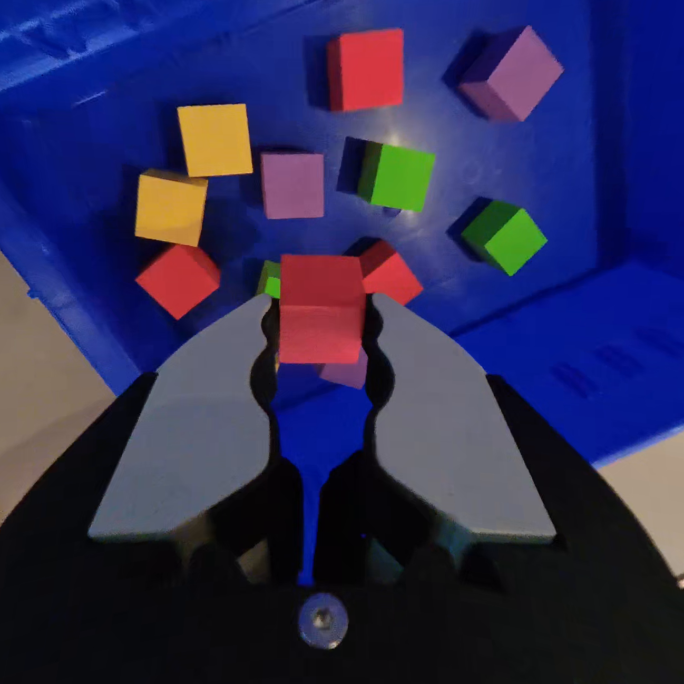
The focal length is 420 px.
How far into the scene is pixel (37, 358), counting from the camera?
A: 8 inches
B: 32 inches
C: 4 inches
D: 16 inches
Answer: A
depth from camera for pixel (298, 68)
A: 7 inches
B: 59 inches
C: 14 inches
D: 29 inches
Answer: A
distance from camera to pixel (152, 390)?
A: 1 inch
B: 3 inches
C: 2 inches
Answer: B
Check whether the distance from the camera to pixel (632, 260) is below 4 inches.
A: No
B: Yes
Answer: A
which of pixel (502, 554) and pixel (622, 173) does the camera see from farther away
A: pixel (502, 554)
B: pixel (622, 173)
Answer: B
